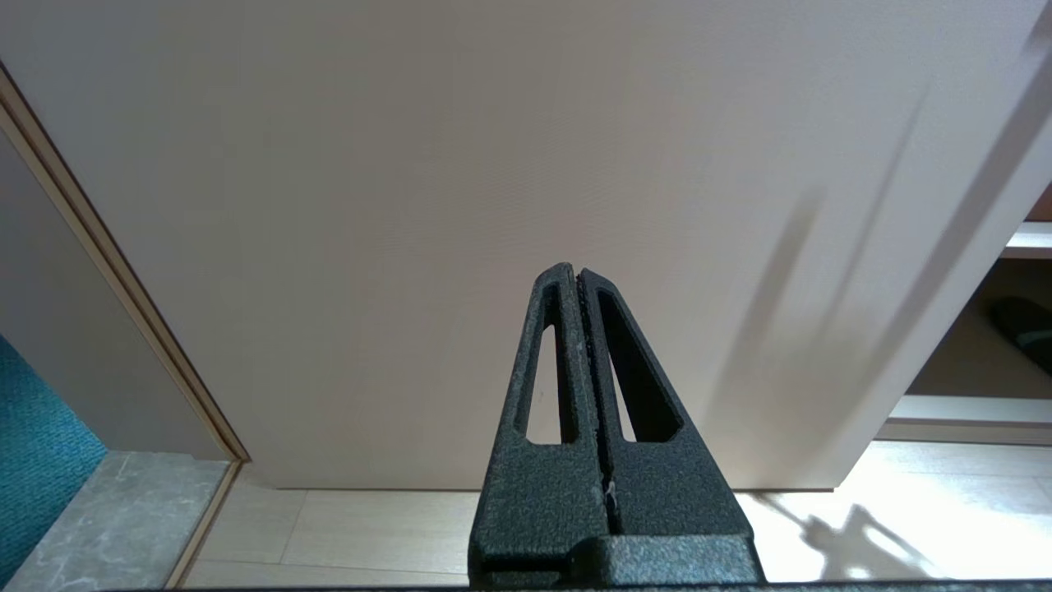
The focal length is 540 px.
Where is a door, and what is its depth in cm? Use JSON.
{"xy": [411, 206], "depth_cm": 54.7}
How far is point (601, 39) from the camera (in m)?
0.434
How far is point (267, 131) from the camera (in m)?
0.502
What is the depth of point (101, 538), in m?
0.873
